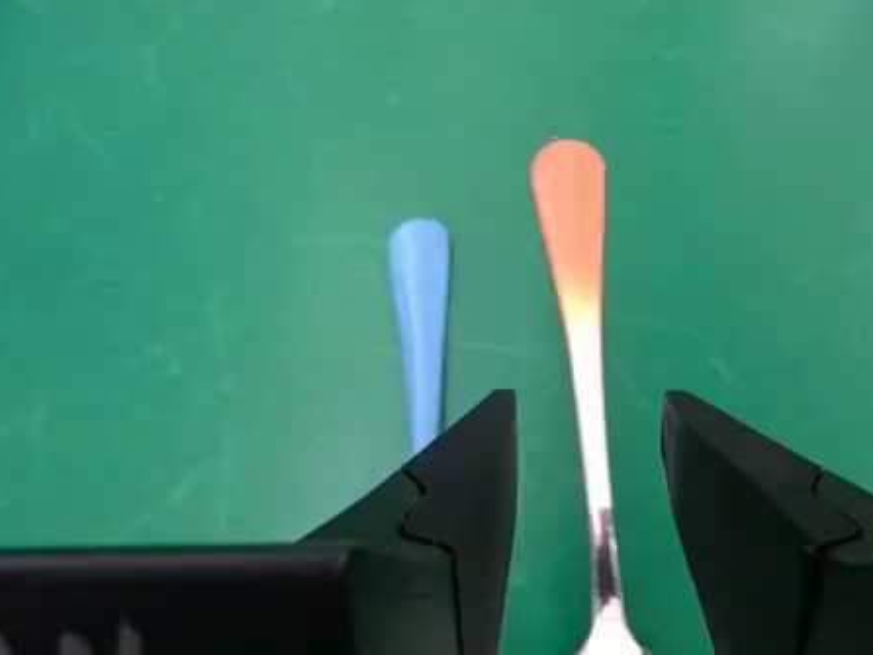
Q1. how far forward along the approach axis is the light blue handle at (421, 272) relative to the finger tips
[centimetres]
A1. 7.8 centimetres

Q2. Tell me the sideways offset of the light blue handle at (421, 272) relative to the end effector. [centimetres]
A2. 4.2 centimetres to the left

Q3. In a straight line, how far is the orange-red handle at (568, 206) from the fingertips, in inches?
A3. 3.8 inches

